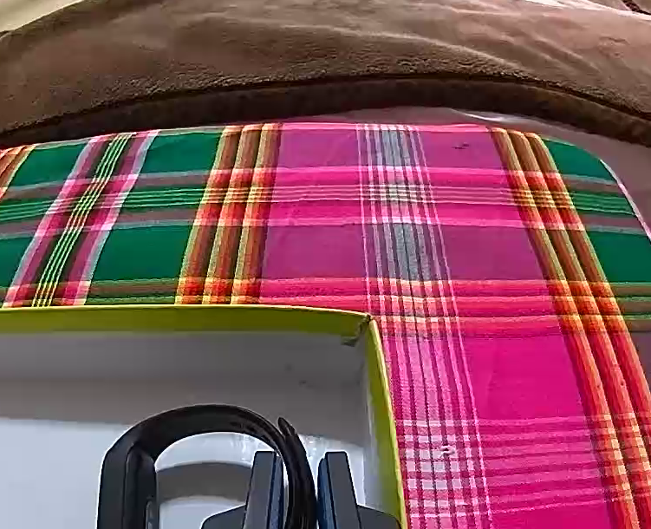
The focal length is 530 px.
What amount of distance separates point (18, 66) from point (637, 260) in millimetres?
653

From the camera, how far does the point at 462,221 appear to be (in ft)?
0.736

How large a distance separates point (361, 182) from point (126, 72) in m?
0.418

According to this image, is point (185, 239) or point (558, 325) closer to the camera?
point (558, 325)

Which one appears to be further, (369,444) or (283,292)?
(283,292)

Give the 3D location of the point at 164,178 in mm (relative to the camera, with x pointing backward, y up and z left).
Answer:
(-246, 43, 77)

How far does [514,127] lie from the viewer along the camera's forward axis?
53.5 cm

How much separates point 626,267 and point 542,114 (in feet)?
1.264

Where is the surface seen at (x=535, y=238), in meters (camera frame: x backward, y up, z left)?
(-0.219, 0.013, -0.091)

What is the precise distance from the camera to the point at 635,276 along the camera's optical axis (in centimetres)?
20.5

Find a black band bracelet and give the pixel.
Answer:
[136, 483]

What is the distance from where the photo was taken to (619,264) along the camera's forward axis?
0.210 metres

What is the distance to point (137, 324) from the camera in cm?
14.7

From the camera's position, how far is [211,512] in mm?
130

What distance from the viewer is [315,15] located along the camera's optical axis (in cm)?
60.2

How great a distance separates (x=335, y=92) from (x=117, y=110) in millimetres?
233

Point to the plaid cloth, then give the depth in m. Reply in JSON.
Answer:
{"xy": [516, 405], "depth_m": 0.161}

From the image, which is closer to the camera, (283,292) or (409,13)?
(283,292)

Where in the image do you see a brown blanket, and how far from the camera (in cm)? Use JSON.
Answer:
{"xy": [283, 38], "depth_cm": 55.5}

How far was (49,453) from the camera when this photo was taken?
0.142 m
